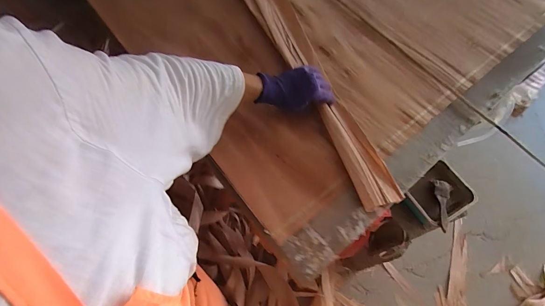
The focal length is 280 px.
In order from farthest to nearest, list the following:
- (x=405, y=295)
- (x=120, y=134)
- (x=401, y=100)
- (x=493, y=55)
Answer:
(x=405, y=295) → (x=493, y=55) → (x=401, y=100) → (x=120, y=134)

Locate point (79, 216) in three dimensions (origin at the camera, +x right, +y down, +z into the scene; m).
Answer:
(-0.140, 0.046, 0.201)

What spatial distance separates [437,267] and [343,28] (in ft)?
4.015

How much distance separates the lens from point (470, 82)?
27.04 inches

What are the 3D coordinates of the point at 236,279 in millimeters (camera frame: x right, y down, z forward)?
(-141, 494, 1087)

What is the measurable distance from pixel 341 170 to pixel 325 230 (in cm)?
11.7

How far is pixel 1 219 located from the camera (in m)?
0.160

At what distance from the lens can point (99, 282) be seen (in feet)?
0.678

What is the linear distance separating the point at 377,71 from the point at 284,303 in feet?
3.027

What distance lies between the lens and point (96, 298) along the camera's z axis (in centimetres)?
20.3

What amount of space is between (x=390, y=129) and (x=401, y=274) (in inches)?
39.23

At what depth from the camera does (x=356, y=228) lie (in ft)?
1.543

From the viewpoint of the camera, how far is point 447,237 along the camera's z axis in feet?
4.545

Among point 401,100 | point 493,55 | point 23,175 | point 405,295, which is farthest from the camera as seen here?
point 405,295

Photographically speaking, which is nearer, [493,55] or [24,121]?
[24,121]

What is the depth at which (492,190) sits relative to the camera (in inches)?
60.63

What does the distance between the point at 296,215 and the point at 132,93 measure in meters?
0.309

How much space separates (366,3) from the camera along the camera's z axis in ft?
2.742

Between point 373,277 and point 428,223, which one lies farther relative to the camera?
point 373,277

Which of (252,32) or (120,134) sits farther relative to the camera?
(252,32)

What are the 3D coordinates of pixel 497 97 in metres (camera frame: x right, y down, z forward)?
(0.541, -0.134, 0.670)

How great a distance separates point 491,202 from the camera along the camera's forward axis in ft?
4.978

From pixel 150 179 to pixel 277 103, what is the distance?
0.281 metres
